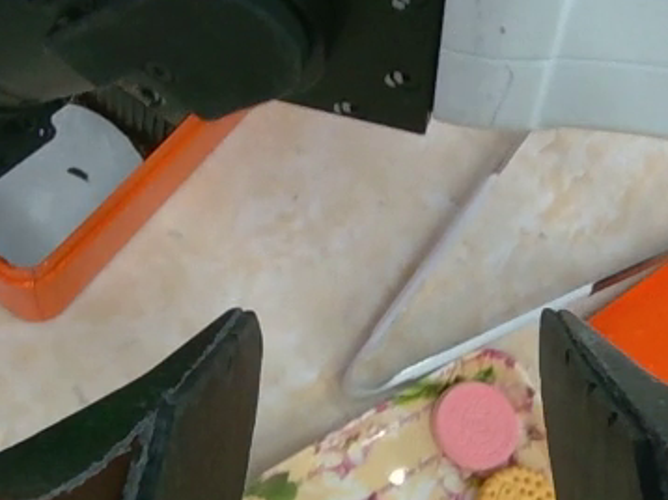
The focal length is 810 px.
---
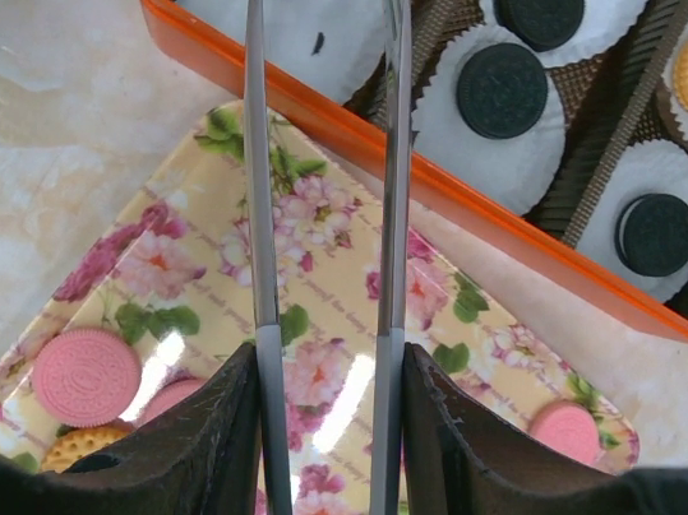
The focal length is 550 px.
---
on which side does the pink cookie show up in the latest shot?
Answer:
left
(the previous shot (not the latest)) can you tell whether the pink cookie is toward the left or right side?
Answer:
right
